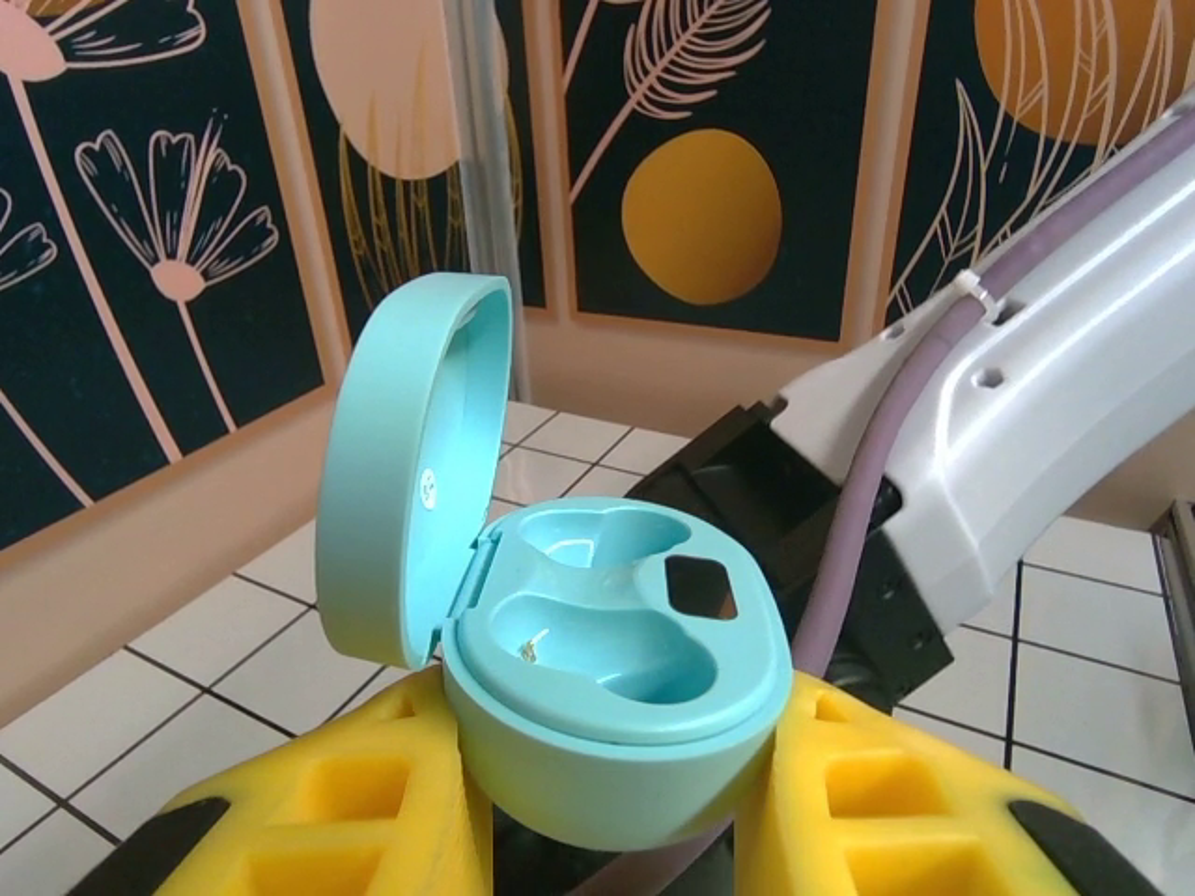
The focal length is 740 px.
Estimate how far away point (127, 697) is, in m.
0.518
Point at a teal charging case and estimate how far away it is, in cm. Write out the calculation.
Location: (620, 714)
Opposite edges: (345, 380), (731, 813)
Apparent size = sqrt((731 - 345)^2 + (813 - 380)^2) = 580 px
Actual size: about 5.8 cm
Depth = focal length * actual size / apparent size = 740 * 5.8 / 580 = 7.4 cm
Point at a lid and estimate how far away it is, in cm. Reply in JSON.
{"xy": [421, 406], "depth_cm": 6.4}
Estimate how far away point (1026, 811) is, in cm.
6.3
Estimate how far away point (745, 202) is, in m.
0.745
